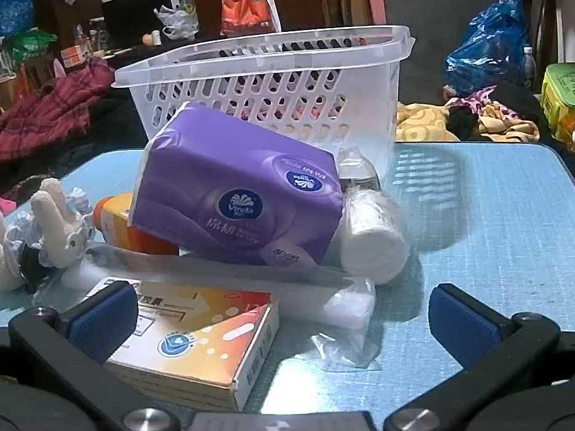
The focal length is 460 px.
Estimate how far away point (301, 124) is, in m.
0.399
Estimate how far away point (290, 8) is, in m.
2.493
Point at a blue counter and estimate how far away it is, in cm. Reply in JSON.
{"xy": [504, 234], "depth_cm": 31.2}
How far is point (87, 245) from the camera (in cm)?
33.0
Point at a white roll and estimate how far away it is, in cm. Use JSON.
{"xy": [373, 234], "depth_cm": 26.2}
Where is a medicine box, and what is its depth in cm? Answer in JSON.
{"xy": [198, 339], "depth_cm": 22.4}
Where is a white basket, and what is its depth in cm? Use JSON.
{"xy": [290, 74], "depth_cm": 36.6}
